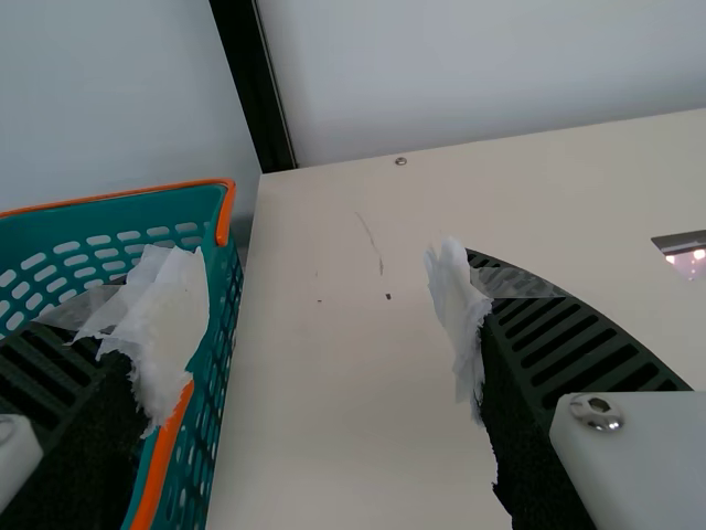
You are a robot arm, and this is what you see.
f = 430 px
Would you say the basket at (x=226, y=276) is behind the spot at pixel (x=252, y=70), depth-wise, from the camera's view?
[1] Yes [2] No
Answer:
2
How far away from the viewer does the spot at pixel (x=598, y=198) sit?
[1] 32.2 inches [2] 15.3 inches
Answer:
2
Is the camera more than 9 inches away from the spot at pixel (x=662, y=340)?
[1] Yes [2] No
Answer:
1
Of the two, the spot at pixel (x=184, y=133) and the spot at pixel (x=285, y=283), which is closest to the camera?
[1] the spot at pixel (x=184, y=133) [2] the spot at pixel (x=285, y=283)
Answer:
2
Is it more than 35 inches from the camera to the spot at pixel (x=577, y=144)?
[1] No [2] Yes
Answer:
1
Find the depth of the spot at pixel (x=690, y=31).
[1] 17.7 inches [2] 10.2 inches
Answer:
1
What distance is there between the basket at (x=226, y=276) and the spot at pixel (x=662, y=340)?
[1] 12.5 inches [2] 2.9 inches [3] 6.0 inches [4] 1.4 inches
Answer:
1
